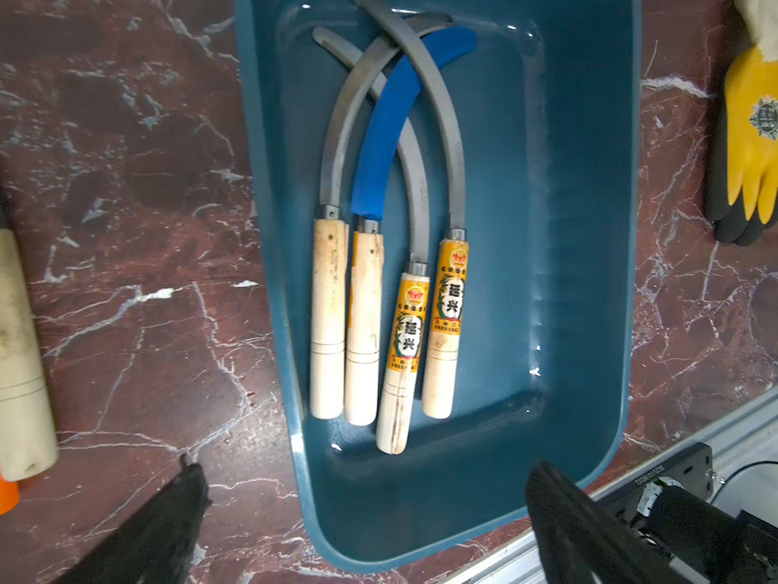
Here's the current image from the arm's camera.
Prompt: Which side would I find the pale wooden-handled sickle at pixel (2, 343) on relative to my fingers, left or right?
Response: Confirmed: left.

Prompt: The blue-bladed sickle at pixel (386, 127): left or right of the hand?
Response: right

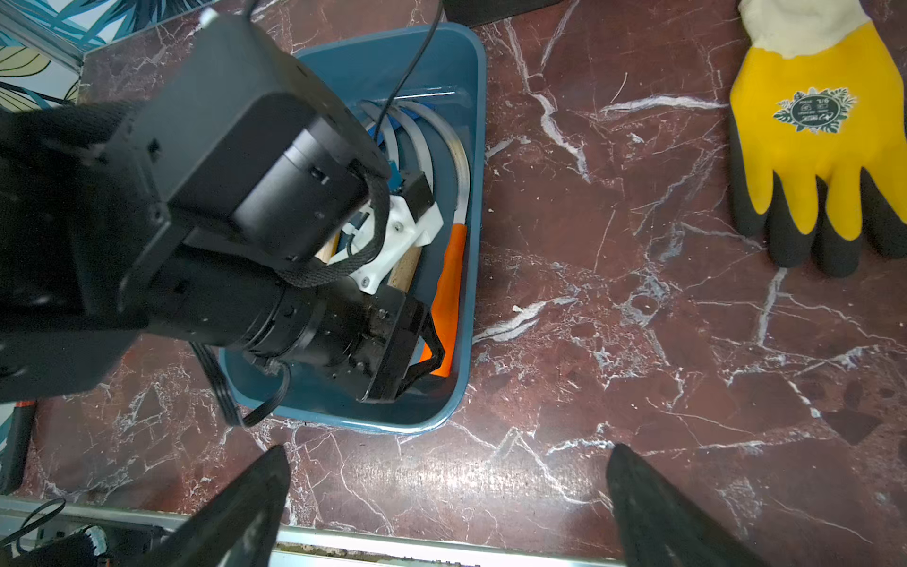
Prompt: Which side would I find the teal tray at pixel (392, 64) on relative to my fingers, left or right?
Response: Confirmed: left.

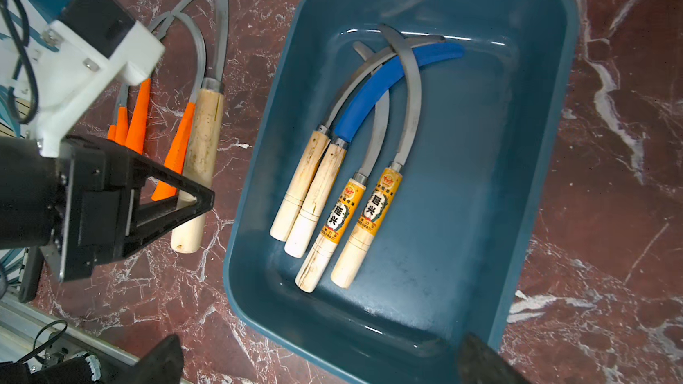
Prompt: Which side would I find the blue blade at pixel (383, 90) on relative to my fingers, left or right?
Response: Confirmed: right.

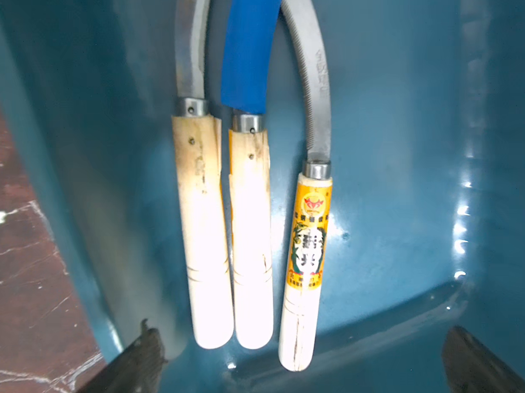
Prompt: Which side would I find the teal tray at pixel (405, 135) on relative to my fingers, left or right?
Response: Confirmed: right.

